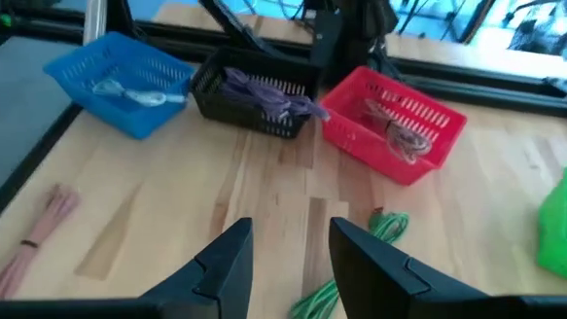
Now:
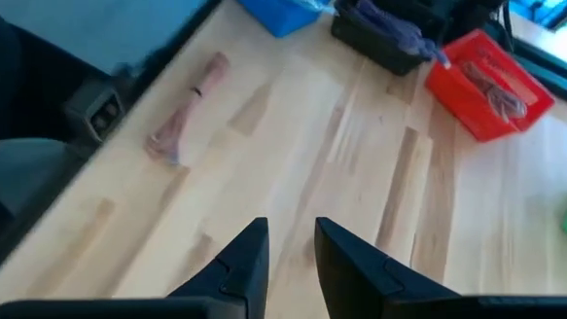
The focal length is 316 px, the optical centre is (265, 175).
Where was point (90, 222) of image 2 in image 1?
out of view
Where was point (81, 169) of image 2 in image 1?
out of view
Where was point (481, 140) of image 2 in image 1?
[405, 183]
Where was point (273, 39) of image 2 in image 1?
[136, 141]
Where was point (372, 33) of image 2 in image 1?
[239, 106]
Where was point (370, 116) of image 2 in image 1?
[262, 198]
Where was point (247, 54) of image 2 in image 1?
[103, 172]
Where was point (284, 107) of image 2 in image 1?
[151, 223]
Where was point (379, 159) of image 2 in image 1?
[283, 250]
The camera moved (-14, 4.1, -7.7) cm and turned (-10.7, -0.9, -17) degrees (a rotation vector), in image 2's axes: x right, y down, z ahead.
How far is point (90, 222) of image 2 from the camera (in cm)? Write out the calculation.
Same point in image 1: out of view, so can't triangulate
Estimated depth ≈ 30.5 cm
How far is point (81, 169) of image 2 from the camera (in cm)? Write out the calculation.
Same point in image 1: out of view, so can't triangulate
Estimated depth ≈ 32.2 cm
